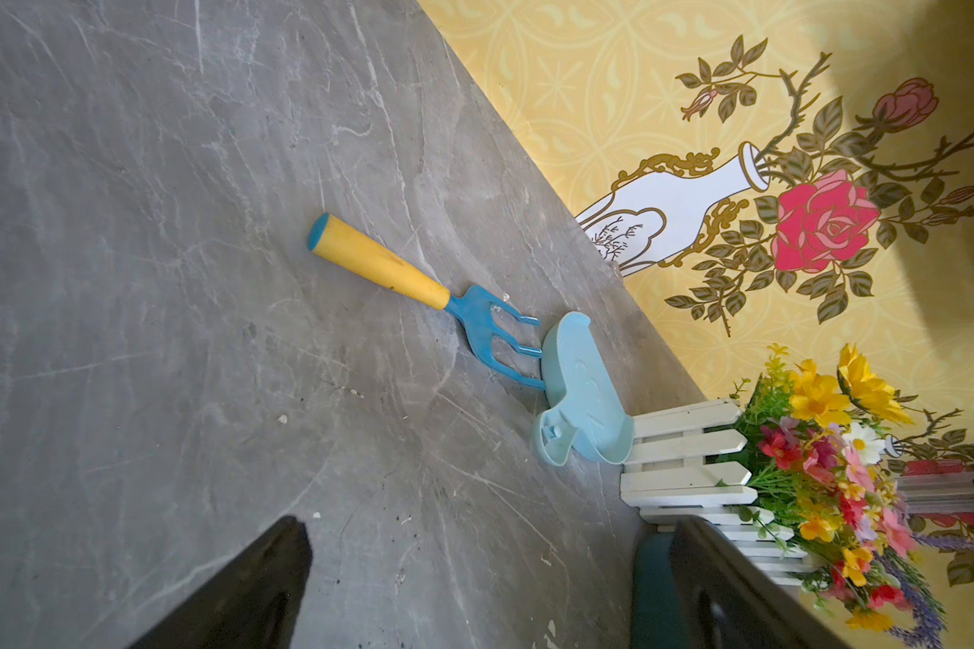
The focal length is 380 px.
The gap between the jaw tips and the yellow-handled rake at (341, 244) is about 193 millimetres.
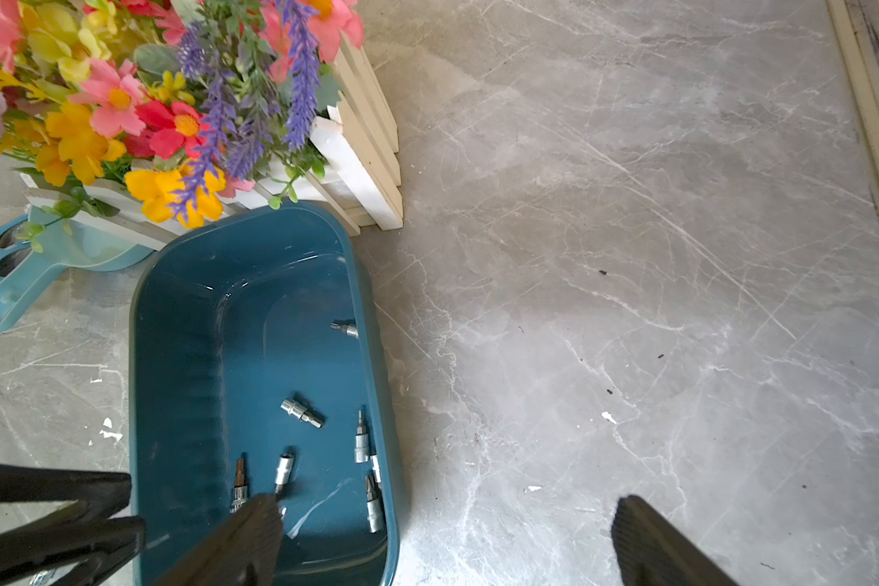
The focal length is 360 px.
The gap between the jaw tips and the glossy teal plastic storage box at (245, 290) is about 278 millimetres.
